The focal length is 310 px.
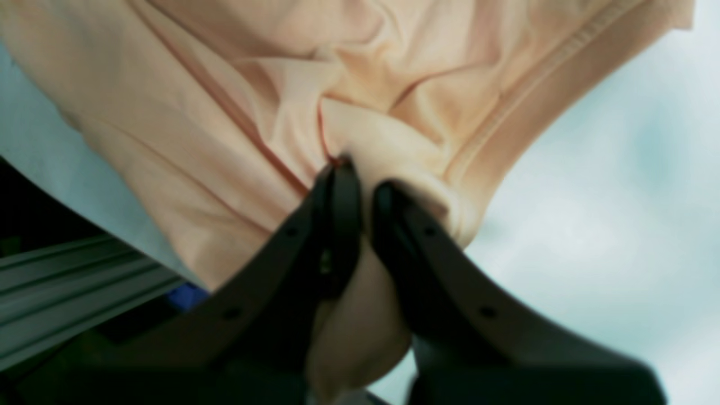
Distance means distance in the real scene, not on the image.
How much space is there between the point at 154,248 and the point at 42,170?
0.421 ft

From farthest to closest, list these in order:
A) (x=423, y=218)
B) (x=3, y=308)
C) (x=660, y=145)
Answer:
(x=3, y=308)
(x=660, y=145)
(x=423, y=218)

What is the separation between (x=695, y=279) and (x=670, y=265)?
1.3cm

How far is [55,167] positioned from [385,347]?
0.317 m

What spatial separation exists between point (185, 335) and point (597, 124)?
19.6 cm

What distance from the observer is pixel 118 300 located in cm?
30.0

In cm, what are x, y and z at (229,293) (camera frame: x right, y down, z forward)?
(-2.7, 1.9, 6.4)

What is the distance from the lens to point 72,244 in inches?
11.32

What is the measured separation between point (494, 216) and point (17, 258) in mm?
372

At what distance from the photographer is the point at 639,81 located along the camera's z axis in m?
0.150

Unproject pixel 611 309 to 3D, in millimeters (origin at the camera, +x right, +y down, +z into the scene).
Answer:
(138, 59, 168)

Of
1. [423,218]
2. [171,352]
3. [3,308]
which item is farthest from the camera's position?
[3,308]

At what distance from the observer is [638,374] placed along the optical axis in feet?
0.132

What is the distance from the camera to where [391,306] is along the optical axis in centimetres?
9.0

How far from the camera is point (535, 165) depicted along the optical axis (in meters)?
0.169

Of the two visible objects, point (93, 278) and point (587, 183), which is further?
point (93, 278)

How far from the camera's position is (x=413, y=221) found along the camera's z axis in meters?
0.088

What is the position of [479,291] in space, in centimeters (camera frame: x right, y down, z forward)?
(2.5, 1.8, 6.4)

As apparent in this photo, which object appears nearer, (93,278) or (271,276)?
(271,276)

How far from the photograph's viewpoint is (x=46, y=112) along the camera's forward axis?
0.245 meters

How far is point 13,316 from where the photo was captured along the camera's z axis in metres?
0.222

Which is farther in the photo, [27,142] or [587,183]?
[27,142]
